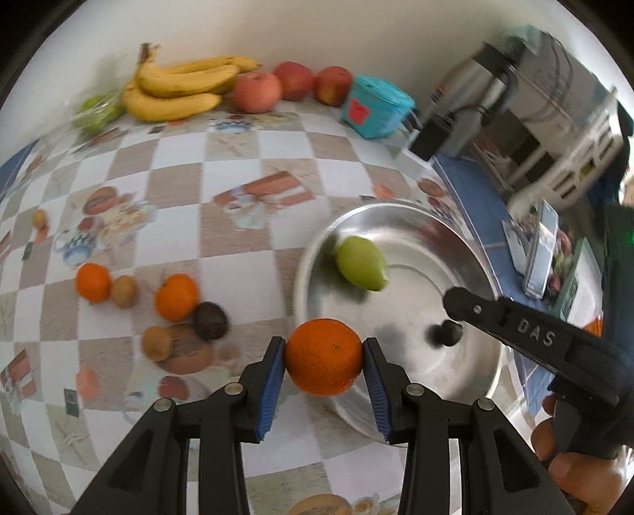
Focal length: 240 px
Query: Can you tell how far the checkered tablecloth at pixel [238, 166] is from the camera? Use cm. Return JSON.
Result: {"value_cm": 23.5}
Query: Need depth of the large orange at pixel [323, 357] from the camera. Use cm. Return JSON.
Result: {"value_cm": 10.2}
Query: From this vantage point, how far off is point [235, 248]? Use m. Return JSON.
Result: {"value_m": 0.200}
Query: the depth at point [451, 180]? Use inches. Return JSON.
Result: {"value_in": 13.8}
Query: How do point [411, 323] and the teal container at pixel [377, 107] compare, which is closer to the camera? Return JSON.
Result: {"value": "point [411, 323]"}
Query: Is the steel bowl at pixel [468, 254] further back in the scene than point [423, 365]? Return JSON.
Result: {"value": true}
